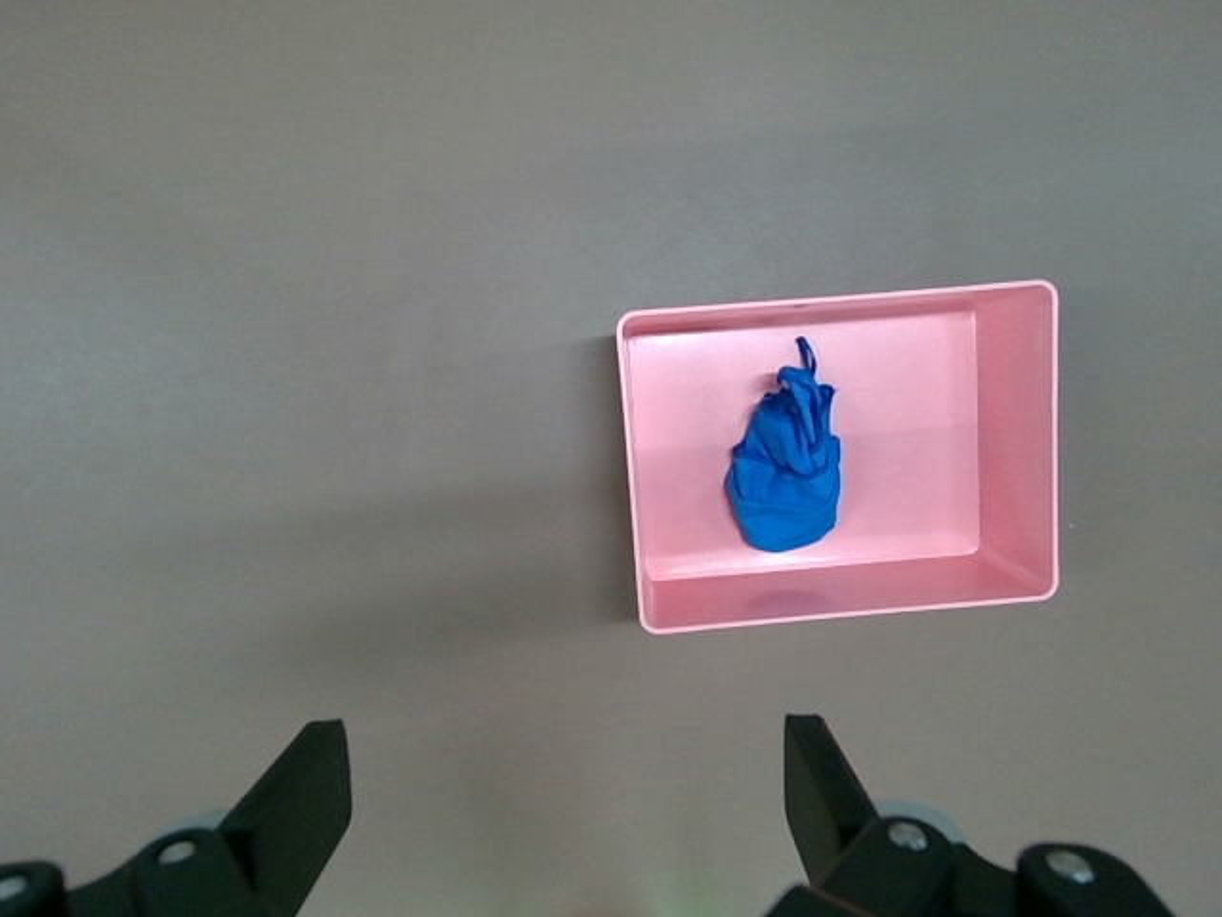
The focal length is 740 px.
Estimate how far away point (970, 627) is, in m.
0.663
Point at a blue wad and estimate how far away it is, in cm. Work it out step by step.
Position in the image: (783, 482)
Endpoints: (782, 367), (782, 551)
Size in pixels = 551 − 367 = 184 px
Real size ≈ 15.6 cm
Distance from the camera = focal length × real size / size in pixels = 740 × 15.6 / 184 = 62.7 cm
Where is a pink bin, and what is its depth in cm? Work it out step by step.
Position in the image: (944, 373)
Endpoints: (628, 474), (1054, 439)
Size in pixels = √((1054 − 628)² + (474 − 439)²) = 427 px
Real size ≈ 33.4 cm
Distance from the camera = focal length × real size / size in pixels = 740 × 33.4 / 427 = 57.9 cm
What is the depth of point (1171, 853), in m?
0.696
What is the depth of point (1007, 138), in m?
0.605
